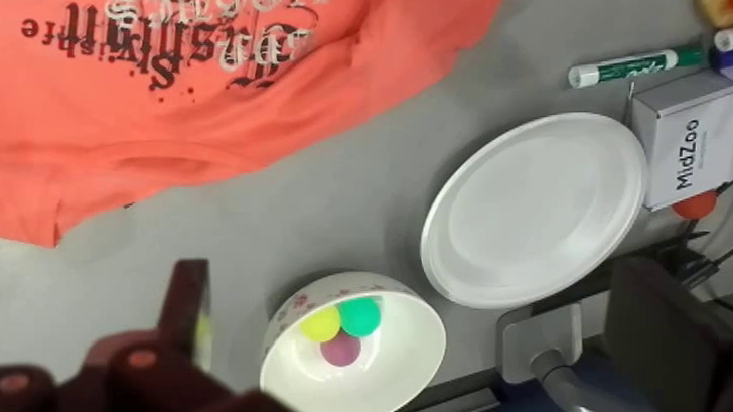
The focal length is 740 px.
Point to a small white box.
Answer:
(698, 137)

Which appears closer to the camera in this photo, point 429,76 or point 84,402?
point 84,402

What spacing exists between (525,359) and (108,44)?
1.926 ft

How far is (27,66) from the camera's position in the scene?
487mm

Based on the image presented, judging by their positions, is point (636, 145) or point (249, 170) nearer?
point (249, 170)

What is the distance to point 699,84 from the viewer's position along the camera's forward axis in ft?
2.293

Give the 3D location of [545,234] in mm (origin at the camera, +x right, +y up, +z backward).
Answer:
(176, -28, -775)

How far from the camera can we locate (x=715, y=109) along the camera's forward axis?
0.702 metres

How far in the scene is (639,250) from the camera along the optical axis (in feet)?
2.739

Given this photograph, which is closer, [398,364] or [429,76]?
[429,76]

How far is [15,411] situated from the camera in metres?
0.097

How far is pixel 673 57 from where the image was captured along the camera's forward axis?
68.3cm

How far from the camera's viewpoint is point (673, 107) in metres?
0.684

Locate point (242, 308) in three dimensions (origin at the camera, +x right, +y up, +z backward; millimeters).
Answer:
(-120, -99, -701)

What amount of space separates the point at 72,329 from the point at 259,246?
7.34 inches

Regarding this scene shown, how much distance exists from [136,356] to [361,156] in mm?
538

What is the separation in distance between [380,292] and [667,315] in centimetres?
51.6

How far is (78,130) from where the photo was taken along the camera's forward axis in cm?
52.8
